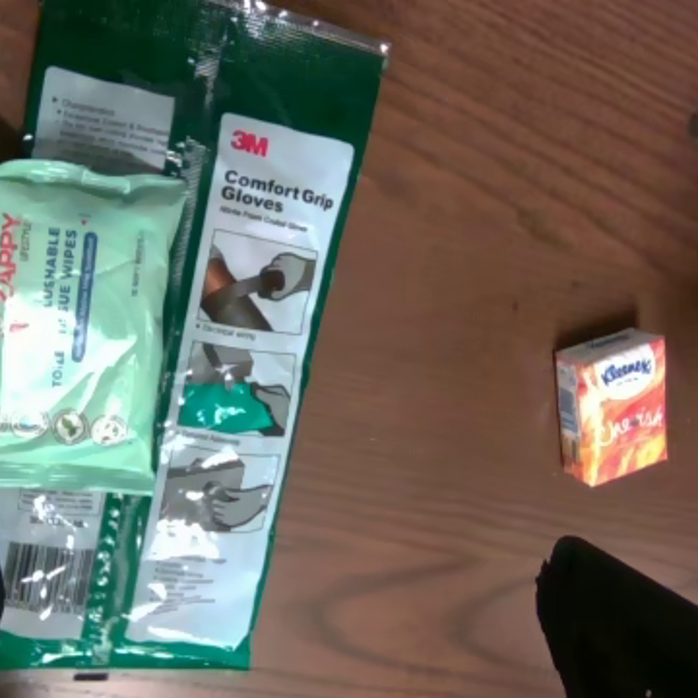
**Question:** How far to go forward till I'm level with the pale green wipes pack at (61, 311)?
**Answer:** Roughly 14 centimeters.

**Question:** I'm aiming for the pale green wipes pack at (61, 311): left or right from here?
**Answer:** Hmm, left.

